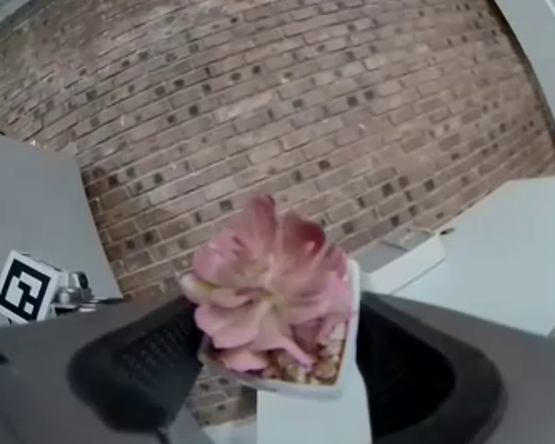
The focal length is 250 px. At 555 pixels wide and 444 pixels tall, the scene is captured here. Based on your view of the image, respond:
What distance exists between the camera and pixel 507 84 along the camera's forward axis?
0.864m

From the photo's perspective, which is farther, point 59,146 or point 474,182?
point 474,182

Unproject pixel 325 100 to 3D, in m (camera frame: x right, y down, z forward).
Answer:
(0.175, -0.428, 0.817)

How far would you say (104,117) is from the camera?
77.3cm

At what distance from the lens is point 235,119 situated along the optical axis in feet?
2.640

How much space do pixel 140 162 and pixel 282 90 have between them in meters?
0.564

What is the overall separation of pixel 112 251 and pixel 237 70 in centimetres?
79.0

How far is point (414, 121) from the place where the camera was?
0.847 m

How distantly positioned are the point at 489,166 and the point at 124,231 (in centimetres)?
150.2

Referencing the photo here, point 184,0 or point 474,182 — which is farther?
point 474,182

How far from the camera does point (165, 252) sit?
840mm

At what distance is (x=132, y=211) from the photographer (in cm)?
81.8

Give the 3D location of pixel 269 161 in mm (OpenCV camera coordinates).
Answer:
(-29, -204, 828)

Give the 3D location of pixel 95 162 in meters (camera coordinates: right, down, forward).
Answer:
(-0.667, -0.188, 0.790)

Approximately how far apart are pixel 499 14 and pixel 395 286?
64.30 inches

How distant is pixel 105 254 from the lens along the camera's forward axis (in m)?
0.829

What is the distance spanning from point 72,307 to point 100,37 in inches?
43.02

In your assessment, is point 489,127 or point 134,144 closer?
point 134,144

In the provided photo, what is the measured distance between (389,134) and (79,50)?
1.318 m

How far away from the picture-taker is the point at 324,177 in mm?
846

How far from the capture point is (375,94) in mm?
825
